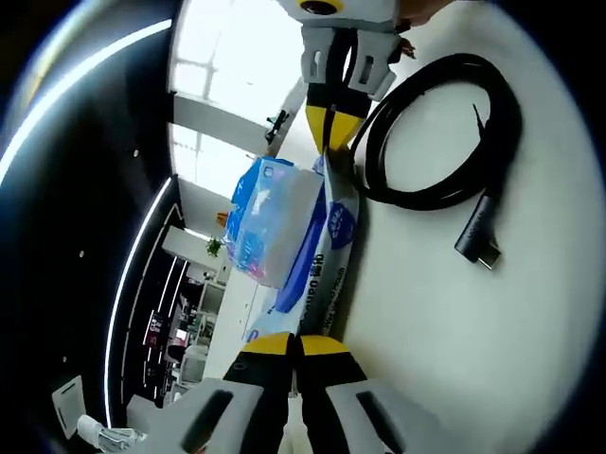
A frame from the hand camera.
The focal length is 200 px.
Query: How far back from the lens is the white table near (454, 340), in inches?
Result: Roughly 2.0 inches.
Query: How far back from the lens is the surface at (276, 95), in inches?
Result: Roughly 79.8 inches.
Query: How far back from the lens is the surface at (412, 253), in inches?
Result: Roughly 3.4 inches.
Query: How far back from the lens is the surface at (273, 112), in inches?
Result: Roughly 90.9 inches.
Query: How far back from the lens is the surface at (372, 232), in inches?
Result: Roughly 4.8 inches.
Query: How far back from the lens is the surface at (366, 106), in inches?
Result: Roughly 4.9 inches.
